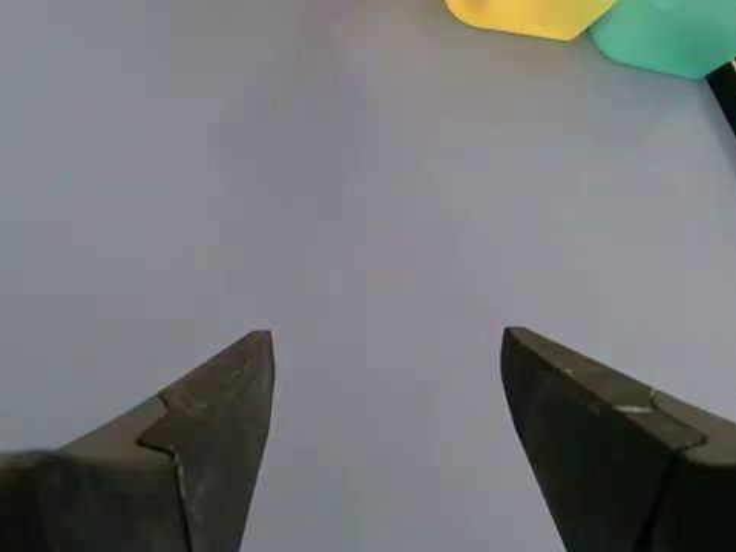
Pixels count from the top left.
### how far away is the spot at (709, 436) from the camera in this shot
64 mm.

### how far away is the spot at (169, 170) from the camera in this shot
200 mm.

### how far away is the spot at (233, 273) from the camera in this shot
191 mm.

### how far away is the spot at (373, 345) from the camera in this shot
201 mm.

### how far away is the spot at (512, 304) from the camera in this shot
238 mm.

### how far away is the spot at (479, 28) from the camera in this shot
332 mm.

